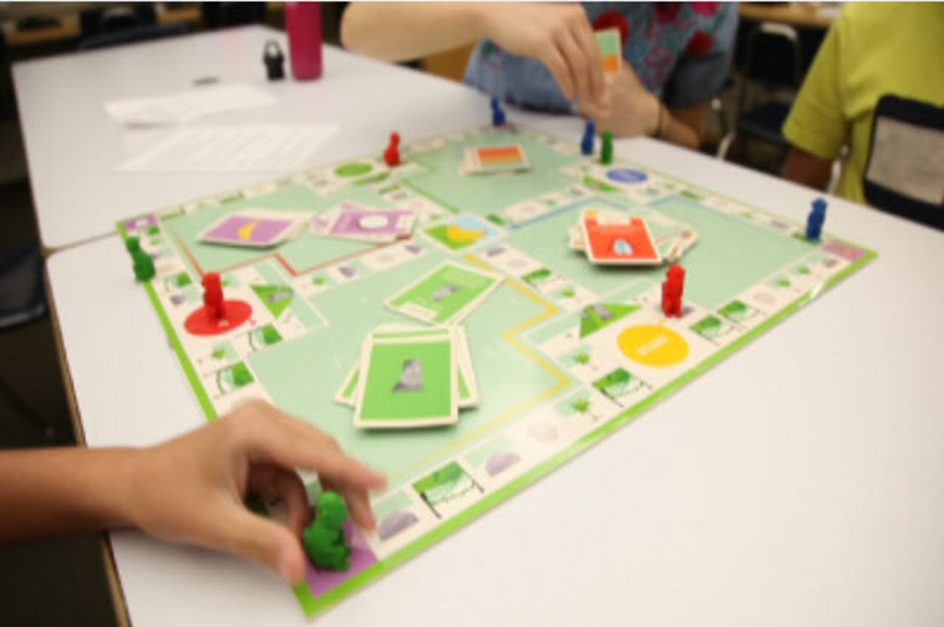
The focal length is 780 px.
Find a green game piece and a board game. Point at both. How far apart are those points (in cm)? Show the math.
Green game piece: pixel (329, 534), depth ≈ 38.1 cm
Board game: pixel (466, 313), depth ≈ 54.4 cm
Difference in the image plane ≈ 12.7 cm
Depth difference = 54.4 - 38.1 = 16.3 cm
Straight-line distance = √(difference in the image plane² + depth difference²) = √(12.7² + 16.3²) = 20.7 cm
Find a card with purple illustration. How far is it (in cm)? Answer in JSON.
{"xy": [255, 227], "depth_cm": 64.9}
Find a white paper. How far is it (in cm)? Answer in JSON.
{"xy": [233, 149], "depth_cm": 83.0}
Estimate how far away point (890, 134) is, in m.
0.78
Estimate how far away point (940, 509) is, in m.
0.42
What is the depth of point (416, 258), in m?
0.61
